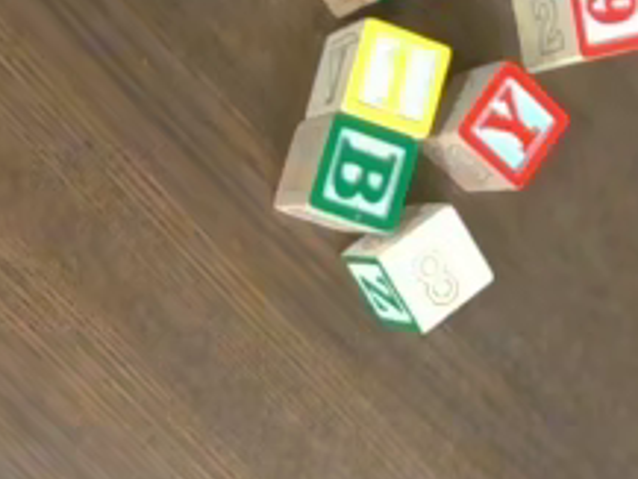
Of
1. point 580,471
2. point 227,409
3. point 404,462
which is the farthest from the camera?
point 580,471

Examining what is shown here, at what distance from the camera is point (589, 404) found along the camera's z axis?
367 mm

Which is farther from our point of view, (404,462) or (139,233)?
(404,462)

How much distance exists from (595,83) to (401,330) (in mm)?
115

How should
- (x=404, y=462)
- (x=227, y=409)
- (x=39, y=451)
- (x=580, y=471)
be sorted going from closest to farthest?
(x=39, y=451), (x=227, y=409), (x=404, y=462), (x=580, y=471)

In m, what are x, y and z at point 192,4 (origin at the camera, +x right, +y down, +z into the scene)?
(-0.041, -0.075, 0.307)

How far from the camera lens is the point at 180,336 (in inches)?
12.12

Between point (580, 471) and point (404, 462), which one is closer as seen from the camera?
point (404, 462)

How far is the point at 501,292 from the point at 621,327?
53 millimetres

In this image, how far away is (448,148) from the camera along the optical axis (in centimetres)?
32.0

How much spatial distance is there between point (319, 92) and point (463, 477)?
0.146m

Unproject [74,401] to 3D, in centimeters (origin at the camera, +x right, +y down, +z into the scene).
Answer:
(-7.8, 5.2, 29.5)

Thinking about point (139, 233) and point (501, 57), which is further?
point (501, 57)

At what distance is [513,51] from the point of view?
0.352 m

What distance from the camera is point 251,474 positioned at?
318mm

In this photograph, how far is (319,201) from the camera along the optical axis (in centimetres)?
29.2

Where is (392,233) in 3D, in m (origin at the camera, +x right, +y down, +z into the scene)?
(0.022, -0.001, 0.310)

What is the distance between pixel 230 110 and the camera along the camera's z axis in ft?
1.026

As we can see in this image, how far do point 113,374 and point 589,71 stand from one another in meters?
0.201

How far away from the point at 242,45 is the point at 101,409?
12.6 cm

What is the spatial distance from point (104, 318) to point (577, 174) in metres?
0.179

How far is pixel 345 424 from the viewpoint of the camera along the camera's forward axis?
0.331 m

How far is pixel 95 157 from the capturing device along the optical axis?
0.296 metres
